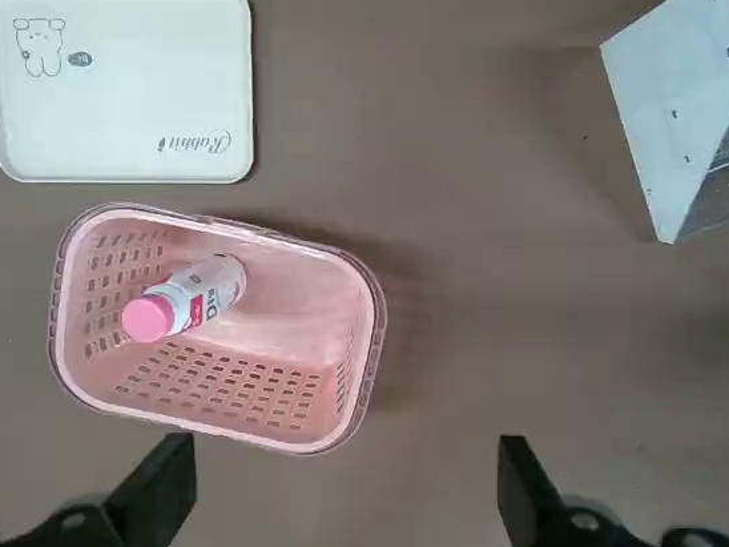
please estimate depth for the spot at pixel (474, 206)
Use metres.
0.61 m.
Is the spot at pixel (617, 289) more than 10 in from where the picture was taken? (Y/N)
Y.
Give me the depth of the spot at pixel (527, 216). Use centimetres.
60 cm.
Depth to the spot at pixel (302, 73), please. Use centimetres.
59 cm.
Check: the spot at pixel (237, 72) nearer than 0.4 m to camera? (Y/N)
N.
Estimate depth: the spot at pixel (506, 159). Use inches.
23 in.
